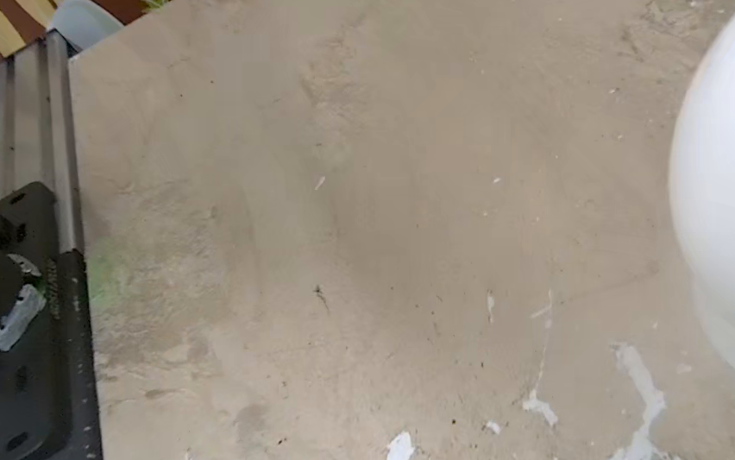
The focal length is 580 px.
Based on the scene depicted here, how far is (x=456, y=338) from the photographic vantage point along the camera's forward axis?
24.7cm

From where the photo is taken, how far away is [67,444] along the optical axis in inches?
11.88

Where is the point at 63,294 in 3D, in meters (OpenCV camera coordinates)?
(-0.167, 0.038, 0.372)

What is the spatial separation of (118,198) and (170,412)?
0.551 ft

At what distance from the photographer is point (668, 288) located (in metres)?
0.219

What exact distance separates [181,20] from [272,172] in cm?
21.7

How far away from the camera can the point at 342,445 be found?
0.785 feet

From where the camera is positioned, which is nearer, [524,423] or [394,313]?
[524,423]

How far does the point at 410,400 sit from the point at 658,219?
0.131 m

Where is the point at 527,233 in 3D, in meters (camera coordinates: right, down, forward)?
(0.075, 0.002, 0.265)

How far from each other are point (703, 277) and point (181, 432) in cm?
23.2

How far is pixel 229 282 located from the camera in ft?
1.070

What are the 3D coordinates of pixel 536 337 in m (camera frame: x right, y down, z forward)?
(0.071, 0.041, 0.231)

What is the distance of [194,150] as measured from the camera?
1.355 feet

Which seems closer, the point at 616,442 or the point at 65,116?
the point at 616,442

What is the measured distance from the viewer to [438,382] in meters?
0.238

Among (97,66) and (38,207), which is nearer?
(38,207)

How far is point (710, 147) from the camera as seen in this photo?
14.6 centimetres

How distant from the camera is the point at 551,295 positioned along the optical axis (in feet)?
0.787

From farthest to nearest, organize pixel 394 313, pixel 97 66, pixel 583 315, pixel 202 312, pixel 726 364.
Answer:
pixel 97 66 → pixel 202 312 → pixel 394 313 → pixel 583 315 → pixel 726 364

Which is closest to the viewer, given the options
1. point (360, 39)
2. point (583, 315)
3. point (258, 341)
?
point (583, 315)

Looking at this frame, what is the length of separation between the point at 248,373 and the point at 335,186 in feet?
0.353

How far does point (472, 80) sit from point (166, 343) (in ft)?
0.699
